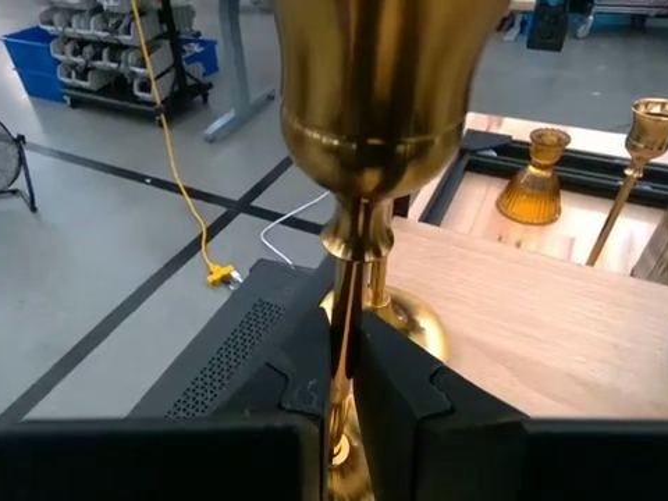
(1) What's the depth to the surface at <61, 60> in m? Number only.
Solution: 2.61
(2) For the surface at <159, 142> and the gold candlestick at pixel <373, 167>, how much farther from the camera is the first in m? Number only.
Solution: 2.42
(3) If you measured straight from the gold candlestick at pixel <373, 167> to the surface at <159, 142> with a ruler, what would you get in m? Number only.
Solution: 2.69
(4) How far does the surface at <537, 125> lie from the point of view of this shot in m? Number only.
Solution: 0.70
